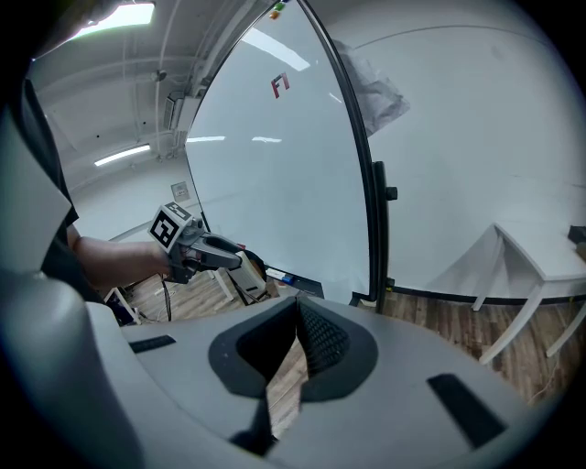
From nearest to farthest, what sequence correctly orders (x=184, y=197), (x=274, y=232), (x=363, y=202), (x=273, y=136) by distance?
(x=363, y=202) → (x=273, y=136) → (x=274, y=232) → (x=184, y=197)

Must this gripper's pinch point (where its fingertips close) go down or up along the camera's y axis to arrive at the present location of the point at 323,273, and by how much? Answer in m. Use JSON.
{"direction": "down", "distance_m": 0.073}

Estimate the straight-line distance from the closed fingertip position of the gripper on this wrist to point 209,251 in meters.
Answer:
0.20

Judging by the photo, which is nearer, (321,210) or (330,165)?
(330,165)

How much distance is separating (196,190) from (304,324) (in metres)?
1.25

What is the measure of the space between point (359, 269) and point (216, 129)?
0.74 meters

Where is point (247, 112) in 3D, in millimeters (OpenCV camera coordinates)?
(-147, -364, 332)

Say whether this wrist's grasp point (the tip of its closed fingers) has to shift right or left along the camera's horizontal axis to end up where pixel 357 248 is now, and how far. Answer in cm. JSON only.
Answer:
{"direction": "right", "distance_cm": 14.8}

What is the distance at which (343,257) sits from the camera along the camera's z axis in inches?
13.03

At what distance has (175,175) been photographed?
10.902 ft

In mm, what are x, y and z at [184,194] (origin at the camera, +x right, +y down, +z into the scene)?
(-3505, -1154, 3586)

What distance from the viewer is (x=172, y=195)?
3349 mm

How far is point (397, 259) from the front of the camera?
838 mm

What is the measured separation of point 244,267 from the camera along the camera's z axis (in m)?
0.28

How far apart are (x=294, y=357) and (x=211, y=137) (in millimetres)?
1517

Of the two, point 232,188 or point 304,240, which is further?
point 232,188

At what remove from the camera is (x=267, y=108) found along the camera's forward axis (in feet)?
0.94

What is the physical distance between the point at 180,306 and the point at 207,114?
100.88 inches

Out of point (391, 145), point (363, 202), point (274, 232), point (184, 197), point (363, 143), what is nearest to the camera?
point (363, 143)

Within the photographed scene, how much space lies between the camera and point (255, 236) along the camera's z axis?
0.58 meters

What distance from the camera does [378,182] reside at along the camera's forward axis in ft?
0.68

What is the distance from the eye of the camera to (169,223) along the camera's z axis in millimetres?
194

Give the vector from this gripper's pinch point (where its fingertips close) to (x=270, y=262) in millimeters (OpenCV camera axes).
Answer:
(-101, 81, 470)

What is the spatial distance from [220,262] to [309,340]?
0.732 feet

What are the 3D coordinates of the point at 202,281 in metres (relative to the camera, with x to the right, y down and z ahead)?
(-1.735, 0.942, 2.210)

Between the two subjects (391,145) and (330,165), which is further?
(391,145)

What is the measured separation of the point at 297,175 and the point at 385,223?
8.77 inches
